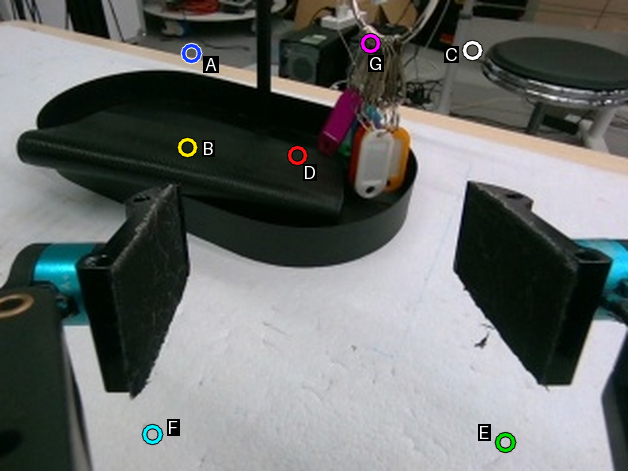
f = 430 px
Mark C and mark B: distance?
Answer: Best guess: 166.2 centimeters.
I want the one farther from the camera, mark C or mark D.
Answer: It's mark C.
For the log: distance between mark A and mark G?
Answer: My estimate is 245.2 centimeters.
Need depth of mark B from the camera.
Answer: That's 26.5 centimeters.
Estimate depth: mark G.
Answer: Mark G sits about 25.7 centimeters away.
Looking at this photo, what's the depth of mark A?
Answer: 240.3 centimeters, roughly.
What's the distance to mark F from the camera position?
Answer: I'd say 16.8 centimeters.
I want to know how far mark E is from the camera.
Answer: Roughly 17.7 centimeters from the viewpoint.
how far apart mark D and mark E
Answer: ~20.1 centimeters
